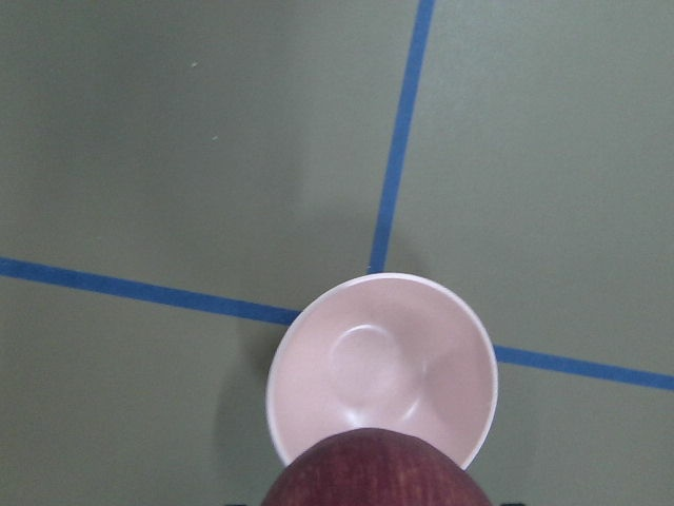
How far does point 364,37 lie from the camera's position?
0.308m

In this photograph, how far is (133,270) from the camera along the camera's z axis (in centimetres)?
28.9

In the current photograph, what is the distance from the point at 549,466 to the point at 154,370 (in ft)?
0.877

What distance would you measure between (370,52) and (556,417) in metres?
0.272

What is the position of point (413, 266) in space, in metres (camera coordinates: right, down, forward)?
(0.049, 0.007, 0.316)

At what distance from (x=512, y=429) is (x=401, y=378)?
0.087 m

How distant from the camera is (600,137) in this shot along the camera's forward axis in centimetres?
33.5

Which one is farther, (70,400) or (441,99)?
(441,99)

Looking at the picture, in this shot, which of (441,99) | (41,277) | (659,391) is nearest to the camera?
(41,277)

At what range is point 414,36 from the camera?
1.030 ft

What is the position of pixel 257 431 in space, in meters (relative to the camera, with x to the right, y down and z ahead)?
(-0.049, 0.109, 0.301)

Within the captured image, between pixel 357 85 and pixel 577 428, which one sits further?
pixel 577 428

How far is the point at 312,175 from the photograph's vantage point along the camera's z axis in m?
0.303

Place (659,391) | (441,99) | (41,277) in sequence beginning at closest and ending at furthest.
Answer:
(41,277) < (441,99) < (659,391)

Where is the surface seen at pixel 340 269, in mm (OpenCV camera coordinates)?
(2, 9, 305)

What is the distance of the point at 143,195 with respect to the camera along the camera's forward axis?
0.288 m

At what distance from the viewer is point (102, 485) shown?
0.289 m

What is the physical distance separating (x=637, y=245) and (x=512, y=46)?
161 mm

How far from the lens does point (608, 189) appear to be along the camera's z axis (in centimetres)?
33.6

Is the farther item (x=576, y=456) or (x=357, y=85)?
(x=576, y=456)

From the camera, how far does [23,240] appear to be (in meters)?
0.280

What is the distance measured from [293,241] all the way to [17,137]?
0.167 metres

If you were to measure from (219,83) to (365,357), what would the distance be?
190 mm
